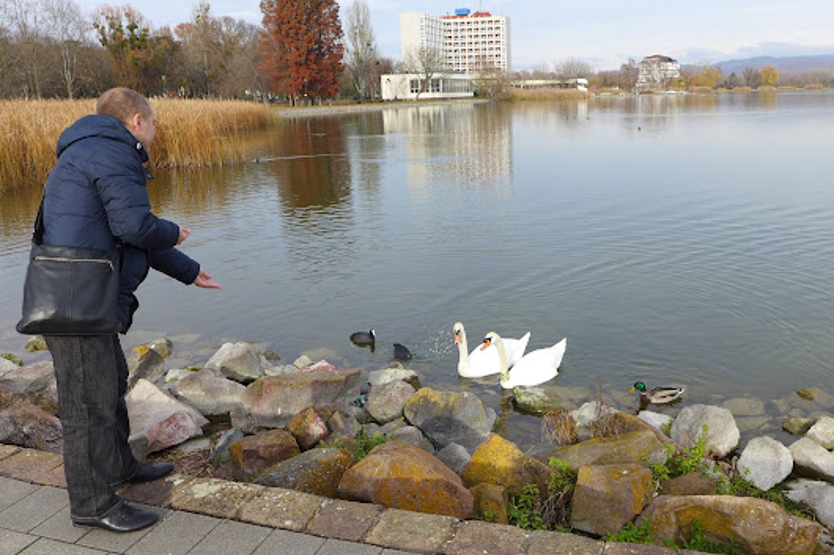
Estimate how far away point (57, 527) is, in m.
3.27
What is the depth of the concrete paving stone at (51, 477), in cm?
371.9
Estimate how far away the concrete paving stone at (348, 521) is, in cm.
325.6
